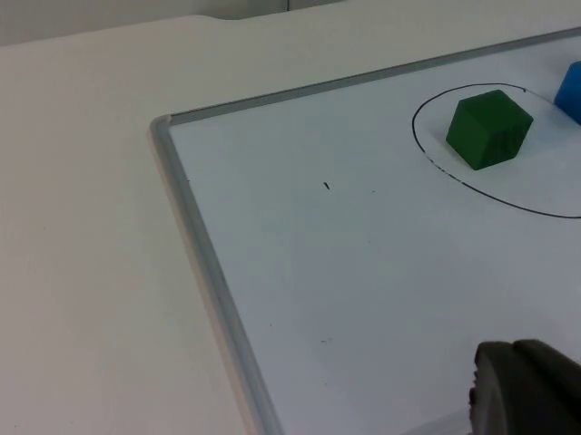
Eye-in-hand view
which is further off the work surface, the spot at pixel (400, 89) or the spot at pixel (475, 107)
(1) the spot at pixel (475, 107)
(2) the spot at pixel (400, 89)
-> (1)
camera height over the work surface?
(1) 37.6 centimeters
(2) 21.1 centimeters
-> (1)
